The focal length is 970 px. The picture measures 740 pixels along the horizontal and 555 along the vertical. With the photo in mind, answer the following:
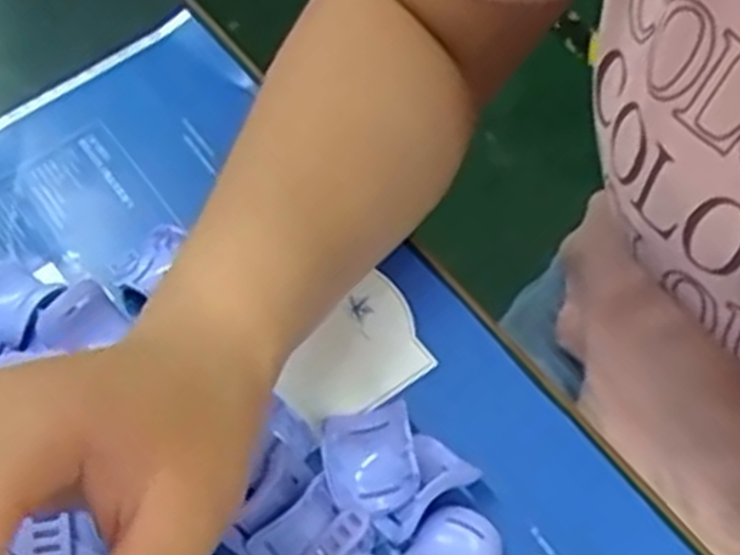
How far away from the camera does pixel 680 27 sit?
0.842 feet

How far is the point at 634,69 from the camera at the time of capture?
279mm

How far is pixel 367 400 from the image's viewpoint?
347 millimetres

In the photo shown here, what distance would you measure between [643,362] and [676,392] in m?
0.021

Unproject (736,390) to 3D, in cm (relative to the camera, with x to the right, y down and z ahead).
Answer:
(14.7, 4.7, 39.6)

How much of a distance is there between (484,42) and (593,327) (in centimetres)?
14.7

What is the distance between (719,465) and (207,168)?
9.68 inches

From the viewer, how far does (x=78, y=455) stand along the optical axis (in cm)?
20.4

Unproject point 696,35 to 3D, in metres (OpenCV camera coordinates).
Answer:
(0.082, -0.061, 0.254)

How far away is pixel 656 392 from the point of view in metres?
0.421

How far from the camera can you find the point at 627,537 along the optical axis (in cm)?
32.6

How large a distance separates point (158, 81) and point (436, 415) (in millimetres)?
214

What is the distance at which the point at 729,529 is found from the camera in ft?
1.267

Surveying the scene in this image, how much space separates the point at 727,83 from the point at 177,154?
0.801ft

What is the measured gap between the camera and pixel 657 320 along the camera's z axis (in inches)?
16.92

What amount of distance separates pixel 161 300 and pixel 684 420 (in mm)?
240

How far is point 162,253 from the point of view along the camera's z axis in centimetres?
38.3

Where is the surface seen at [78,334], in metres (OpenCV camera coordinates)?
(-0.109, 0.022, 0.355)
